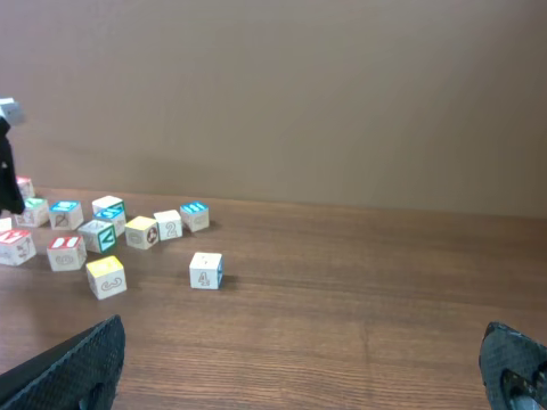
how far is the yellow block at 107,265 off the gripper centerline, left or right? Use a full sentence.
Lining my fingers up with the yellow block at 107,265 takes a sideways move of 0.208m to the left.

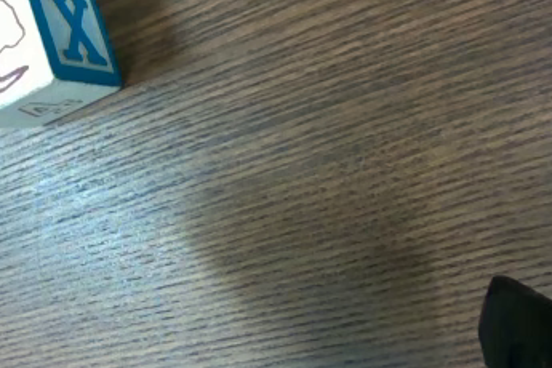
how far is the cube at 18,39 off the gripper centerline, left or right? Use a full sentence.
Lining my fingers up with the cube at 18,39 takes a sideways move of 0.048m to the left.

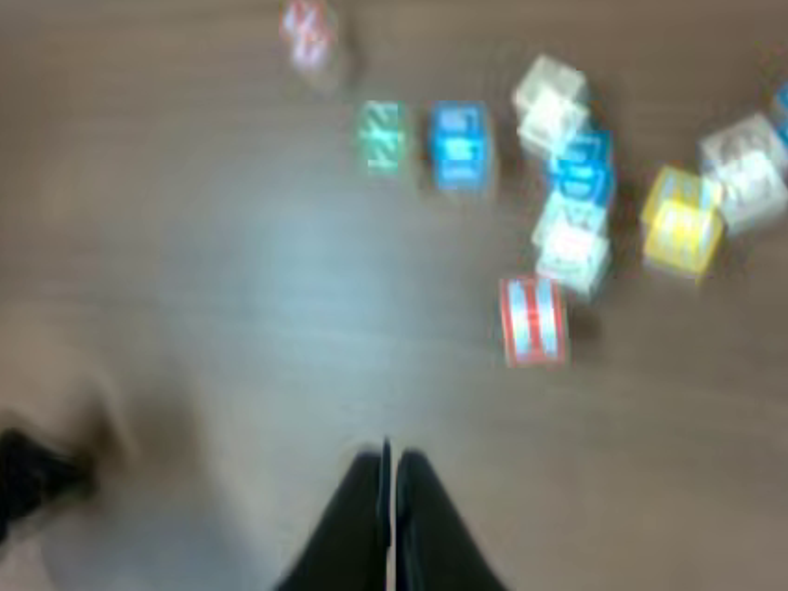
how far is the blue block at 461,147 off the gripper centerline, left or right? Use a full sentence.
Lining my fingers up with the blue block at 461,147 takes a sideways move of 0.038m to the right.

